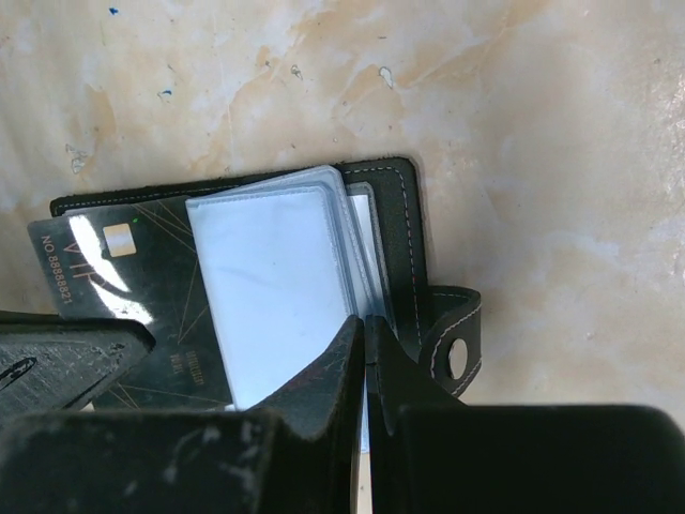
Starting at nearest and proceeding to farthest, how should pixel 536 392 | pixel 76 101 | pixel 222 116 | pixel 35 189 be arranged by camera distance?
pixel 536 392
pixel 222 116
pixel 76 101
pixel 35 189

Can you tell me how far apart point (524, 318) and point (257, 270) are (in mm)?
92

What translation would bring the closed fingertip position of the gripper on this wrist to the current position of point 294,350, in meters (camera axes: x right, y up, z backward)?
(-0.025, -0.012, -0.020)

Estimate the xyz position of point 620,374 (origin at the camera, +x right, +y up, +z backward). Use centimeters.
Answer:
(8.2, -3.5, -12.9)

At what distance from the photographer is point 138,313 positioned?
0.199 m

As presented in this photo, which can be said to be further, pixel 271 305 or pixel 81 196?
pixel 81 196

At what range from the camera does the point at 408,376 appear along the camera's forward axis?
0.092 meters

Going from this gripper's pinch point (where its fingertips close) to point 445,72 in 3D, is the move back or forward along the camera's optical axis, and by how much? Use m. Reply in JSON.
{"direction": "back", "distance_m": 0.020}

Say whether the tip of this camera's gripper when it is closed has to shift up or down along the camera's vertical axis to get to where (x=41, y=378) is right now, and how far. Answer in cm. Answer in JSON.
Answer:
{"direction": "down", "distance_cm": 2.1}

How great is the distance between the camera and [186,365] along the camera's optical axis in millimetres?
194

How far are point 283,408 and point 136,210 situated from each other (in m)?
0.137

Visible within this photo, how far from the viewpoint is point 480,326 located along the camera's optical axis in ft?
0.462

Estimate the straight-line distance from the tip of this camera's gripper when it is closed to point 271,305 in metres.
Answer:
0.039

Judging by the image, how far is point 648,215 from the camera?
4.54 inches

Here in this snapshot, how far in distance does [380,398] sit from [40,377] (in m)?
0.140

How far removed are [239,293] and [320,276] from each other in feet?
0.115

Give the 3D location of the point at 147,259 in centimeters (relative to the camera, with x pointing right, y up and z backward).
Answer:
(-7.8, -0.1, -19.2)

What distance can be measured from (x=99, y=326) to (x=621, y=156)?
179 millimetres

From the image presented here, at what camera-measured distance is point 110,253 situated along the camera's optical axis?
0.197m

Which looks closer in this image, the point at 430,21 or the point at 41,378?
the point at 430,21

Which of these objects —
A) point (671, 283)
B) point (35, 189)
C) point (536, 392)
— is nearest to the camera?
point (671, 283)

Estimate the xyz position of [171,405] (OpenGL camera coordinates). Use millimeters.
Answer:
(-71, -62, -199)

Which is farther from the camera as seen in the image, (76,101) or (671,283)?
(76,101)

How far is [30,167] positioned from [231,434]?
227 millimetres

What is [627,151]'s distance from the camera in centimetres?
11.4

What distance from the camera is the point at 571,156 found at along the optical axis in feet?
0.393

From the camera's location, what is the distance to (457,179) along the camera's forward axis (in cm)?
13.5
